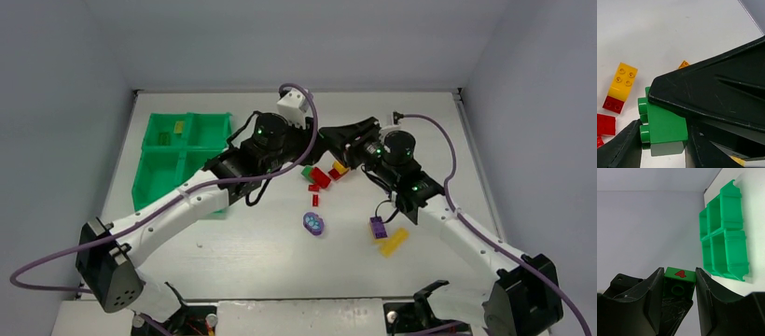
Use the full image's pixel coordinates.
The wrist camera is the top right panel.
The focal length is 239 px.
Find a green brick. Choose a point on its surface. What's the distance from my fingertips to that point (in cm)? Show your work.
Where the fingertips would meet: at (662, 127), depth: about 14.9 cm
Green brick: at (664, 126), depth: about 12.3 cm
Ahead = object depth - fingertip depth = 12.3 - 14.9 = -2.6 cm
Right of the fingertips: about 0.2 cm
Down from the fingertips: about -0.3 cm
Straight-line distance = sqrt(ahead^2 + right^2 + down^2) = sqrt((-2.6)^2 + 0.2^2 + (-0.3)^2) = 2.6 cm
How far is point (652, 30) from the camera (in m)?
0.499
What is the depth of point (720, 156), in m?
0.092
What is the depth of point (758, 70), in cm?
12.6
